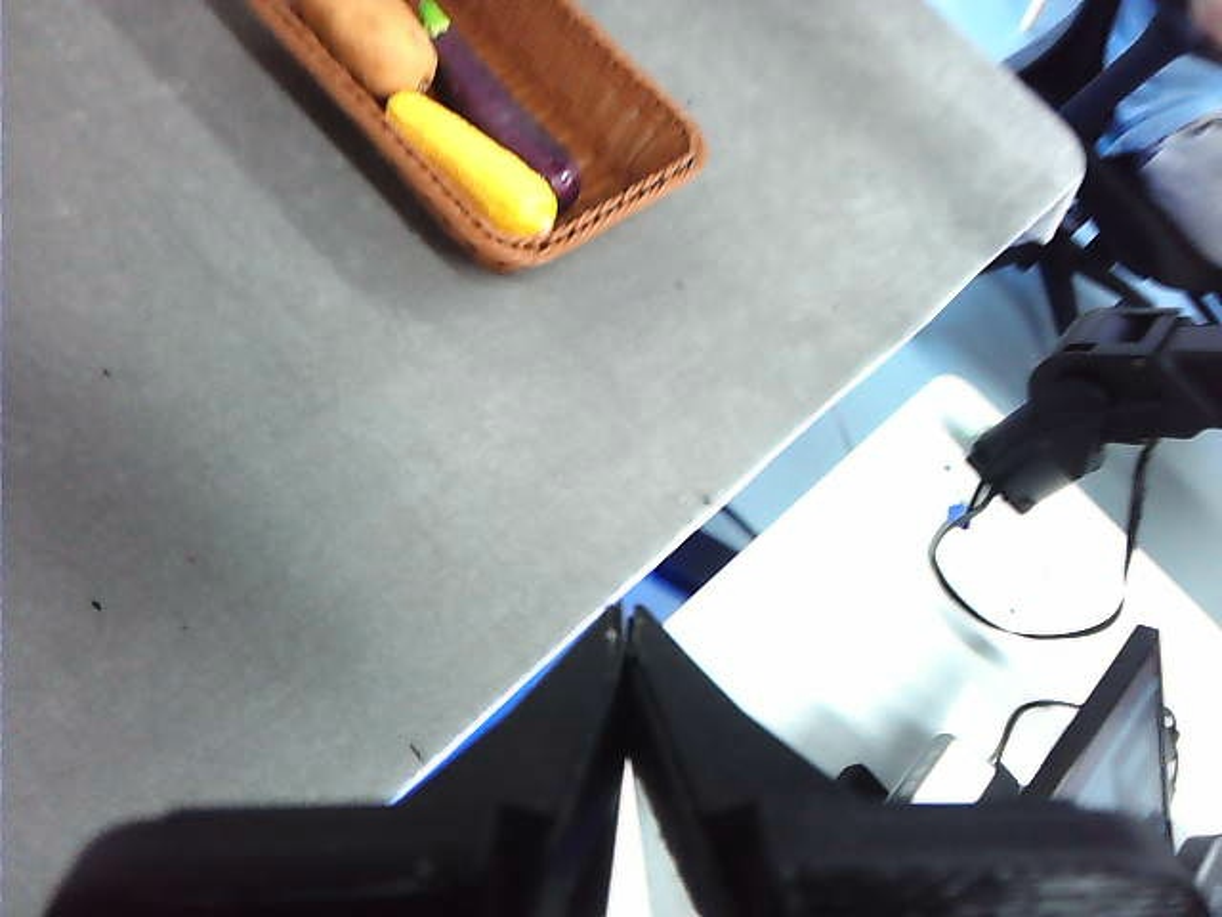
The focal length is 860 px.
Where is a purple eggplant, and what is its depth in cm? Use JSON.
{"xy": [468, 86], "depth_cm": 55.9}
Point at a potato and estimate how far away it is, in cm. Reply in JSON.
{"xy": [375, 37], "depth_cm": 53.0}
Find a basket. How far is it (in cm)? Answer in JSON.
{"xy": [631, 138], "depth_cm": 58.1}
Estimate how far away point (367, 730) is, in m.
0.404
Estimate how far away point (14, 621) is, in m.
0.375
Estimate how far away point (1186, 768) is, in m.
0.555
